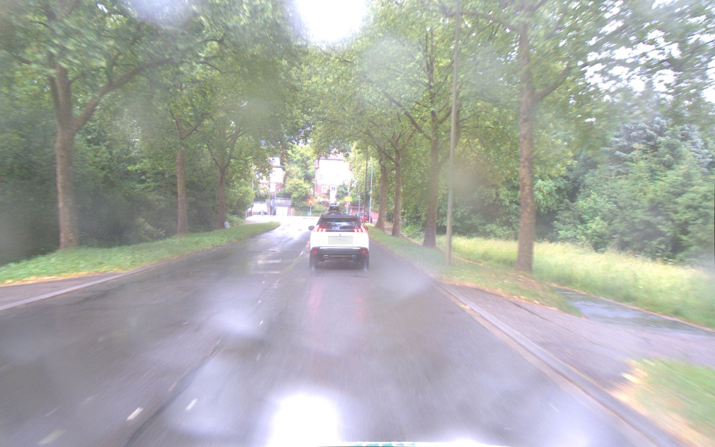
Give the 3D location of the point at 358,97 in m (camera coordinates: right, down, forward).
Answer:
(-0.25, -6.23, 32.01)

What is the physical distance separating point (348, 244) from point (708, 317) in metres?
10.5

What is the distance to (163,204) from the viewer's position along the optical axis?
50.7 m

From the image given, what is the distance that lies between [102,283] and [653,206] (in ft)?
116

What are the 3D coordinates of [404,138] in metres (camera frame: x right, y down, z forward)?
(3.25, -6.01, 46.84)

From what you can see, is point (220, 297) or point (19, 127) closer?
point (220, 297)

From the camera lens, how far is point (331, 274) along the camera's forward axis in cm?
1671

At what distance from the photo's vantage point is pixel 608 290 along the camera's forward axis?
74.9 feet

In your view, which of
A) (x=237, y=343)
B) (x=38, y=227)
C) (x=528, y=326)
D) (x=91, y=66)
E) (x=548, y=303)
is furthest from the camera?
(x=38, y=227)

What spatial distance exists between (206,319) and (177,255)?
12057 mm

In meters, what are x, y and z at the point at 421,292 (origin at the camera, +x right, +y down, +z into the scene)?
(1.21, 1.43, 12.46)

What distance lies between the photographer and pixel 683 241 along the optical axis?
34.5m

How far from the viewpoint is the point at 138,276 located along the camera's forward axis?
1444 cm

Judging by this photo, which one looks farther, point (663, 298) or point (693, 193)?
point (693, 193)

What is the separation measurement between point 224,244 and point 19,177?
8.66 meters

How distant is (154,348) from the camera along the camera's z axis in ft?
22.5

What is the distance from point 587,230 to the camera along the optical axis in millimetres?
46901

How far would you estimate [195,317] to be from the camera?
906cm

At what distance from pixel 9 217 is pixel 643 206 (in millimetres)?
36681

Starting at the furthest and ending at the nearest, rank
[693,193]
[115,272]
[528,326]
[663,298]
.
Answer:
[693,193] > [663,298] > [115,272] > [528,326]

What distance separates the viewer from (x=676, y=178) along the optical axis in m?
38.7

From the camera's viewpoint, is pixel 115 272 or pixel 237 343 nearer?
pixel 237 343

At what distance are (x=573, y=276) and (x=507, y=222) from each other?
42.7 m
